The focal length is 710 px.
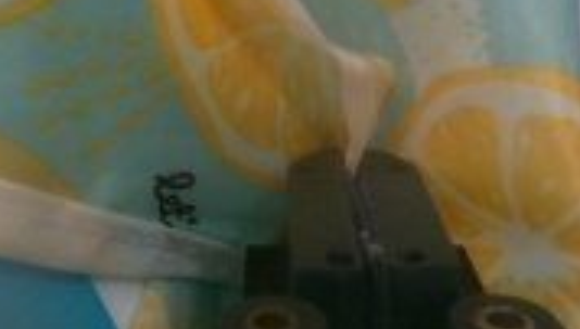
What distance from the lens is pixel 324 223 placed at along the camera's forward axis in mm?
92

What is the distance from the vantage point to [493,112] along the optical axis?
0.416 ft

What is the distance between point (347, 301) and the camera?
0.083 meters

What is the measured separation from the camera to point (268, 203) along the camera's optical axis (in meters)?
0.125

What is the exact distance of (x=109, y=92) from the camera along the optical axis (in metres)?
0.118

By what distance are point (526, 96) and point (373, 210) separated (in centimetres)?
4.5

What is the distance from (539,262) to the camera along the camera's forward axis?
0.425 feet

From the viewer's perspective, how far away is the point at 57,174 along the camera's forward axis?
121 mm

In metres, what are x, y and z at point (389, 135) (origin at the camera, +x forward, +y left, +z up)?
(0.137, -0.019, 0.006)

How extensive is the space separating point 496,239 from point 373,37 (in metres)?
0.045

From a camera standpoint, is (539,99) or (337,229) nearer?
(337,229)

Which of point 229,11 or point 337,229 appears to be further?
point 229,11

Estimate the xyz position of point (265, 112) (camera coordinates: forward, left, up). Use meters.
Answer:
(0.124, 0.004, 0.009)

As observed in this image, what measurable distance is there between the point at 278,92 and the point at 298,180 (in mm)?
21

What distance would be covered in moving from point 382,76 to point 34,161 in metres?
0.064

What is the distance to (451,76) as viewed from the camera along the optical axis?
5.15 inches

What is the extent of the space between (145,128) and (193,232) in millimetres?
21

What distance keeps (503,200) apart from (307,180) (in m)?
0.042

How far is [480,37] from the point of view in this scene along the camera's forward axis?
12.7 cm

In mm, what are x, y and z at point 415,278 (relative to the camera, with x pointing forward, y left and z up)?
(82, -15, -13)
